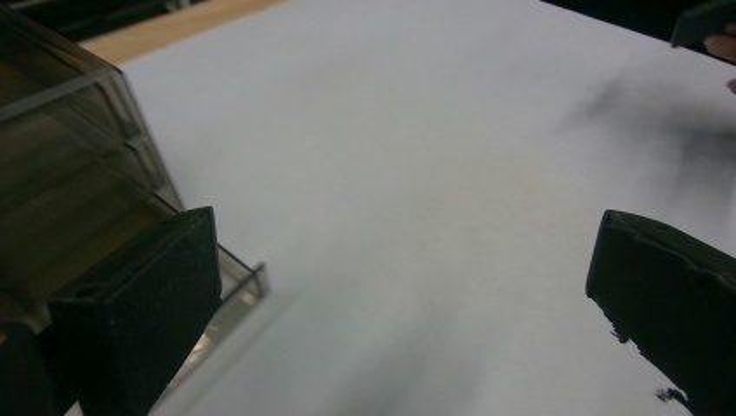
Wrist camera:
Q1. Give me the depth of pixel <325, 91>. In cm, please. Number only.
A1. 33.1

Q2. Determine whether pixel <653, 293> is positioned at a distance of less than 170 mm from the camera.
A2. Yes

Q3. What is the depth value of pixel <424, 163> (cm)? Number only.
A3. 28.0

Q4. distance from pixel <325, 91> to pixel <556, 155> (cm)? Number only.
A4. 19.9

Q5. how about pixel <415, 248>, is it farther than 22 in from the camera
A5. No

